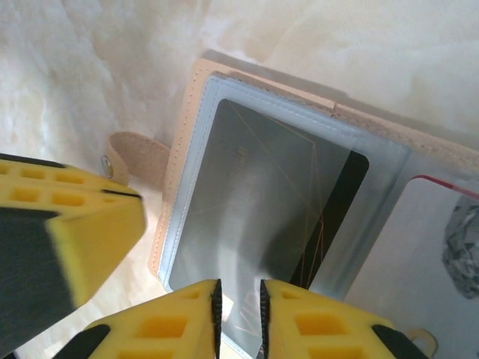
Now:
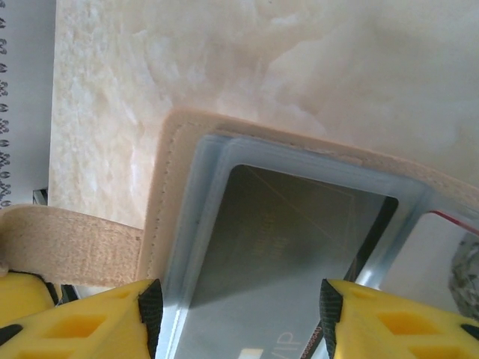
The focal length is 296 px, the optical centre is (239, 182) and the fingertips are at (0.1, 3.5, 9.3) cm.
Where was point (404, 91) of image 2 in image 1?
[362, 37]
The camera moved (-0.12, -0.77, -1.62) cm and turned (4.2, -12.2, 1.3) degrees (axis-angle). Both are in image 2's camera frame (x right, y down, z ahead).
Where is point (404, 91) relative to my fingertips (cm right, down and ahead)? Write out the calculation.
In image 1: (362, 37)
Lens distortion: small
Corrected for the turn = (362, 37) rotated by (-4.2, 12.2, -1.3) degrees = (435, 44)
Shift in y = 44 − 91 = -47 px
Pixels from centre = 44 − 182 = -138 px
Depth = (focal length × move down − pixels from centre × move ahead) ÷ shift = (296 × (-0.77) − (-138) × (-1.62)) ÷ (-47) = (-227.92 − 223.56) ÷ (-47) = -451.48 ÷ (-47) = 9.6 cm
Right of the camera = (x − centre x) × depth ÷ focal length = (404 − 239) × 9.6 ÷ 296 = 5.4 cm
Down from the camera = (y − centre y) × depth ÷ focal length = (91 − 182) × 9.6 ÷ 296 = -3.0 cm
From the fingertips = (right, down, depth) − fingertips = (5.4, -3.0, 9.6) − (0.1, 3.5, 9.3) = (5.3, -6.5, 0.3) cm
Between the fingers? no
